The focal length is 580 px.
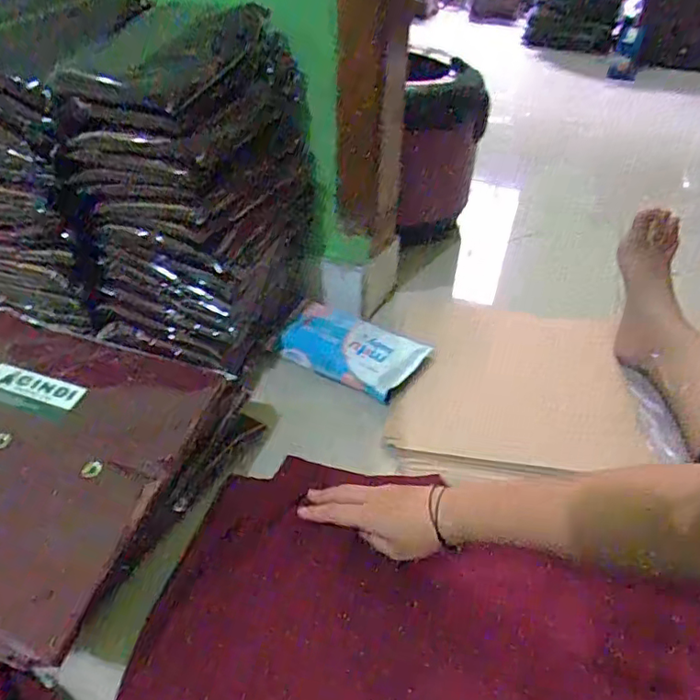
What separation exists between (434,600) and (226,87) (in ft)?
1.672

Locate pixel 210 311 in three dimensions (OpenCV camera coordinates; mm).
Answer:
(-150, -41, 621)

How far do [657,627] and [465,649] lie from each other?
0.488 feet

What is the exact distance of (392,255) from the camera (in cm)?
76.7

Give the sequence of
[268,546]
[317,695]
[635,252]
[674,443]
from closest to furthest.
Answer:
1. [317,695]
2. [268,546]
3. [674,443]
4. [635,252]

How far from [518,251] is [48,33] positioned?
32.89 inches

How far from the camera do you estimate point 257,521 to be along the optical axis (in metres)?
0.552

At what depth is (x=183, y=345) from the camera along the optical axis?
0.650 m

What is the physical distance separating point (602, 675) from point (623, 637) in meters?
0.033

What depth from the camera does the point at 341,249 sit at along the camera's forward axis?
73.7 cm

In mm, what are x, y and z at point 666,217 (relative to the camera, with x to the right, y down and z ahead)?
(371, -156, 676)

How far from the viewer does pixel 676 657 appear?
0.438m

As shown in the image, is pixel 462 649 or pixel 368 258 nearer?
pixel 462 649

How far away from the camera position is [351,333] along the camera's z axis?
699mm

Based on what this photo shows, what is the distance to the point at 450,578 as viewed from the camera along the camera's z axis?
477 mm

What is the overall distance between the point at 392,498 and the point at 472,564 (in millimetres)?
84

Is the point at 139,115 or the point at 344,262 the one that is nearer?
the point at 139,115

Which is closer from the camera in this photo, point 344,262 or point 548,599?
point 548,599

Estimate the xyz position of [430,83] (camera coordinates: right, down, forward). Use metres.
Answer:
(0.113, -0.375, 0.810)

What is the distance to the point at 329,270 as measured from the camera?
30.30 inches

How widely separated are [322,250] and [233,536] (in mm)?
376

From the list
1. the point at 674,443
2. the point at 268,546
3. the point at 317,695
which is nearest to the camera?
the point at 317,695

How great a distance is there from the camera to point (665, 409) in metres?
0.634
